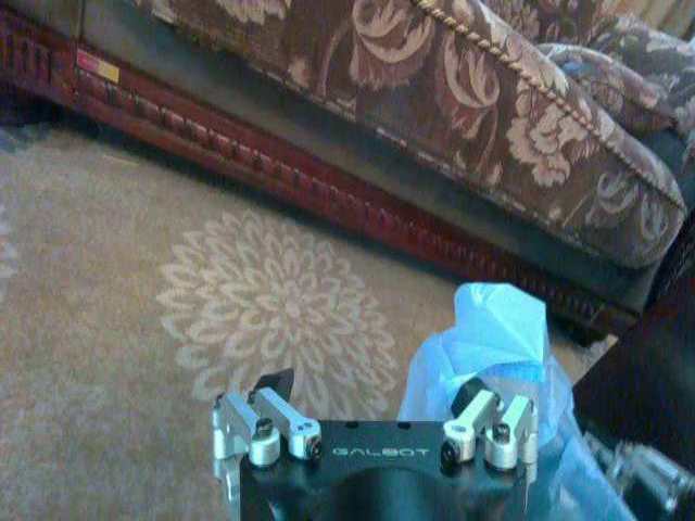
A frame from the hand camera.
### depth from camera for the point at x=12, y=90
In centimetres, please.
55.1 centimetres.

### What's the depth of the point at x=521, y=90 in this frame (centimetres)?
63.6 centimetres.

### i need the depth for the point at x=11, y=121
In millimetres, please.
584 millimetres.

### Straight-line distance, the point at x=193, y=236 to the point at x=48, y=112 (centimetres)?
31.3 centimetres.

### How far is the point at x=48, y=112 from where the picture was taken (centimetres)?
64.3 centimetres.

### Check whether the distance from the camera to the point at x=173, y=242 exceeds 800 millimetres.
No.

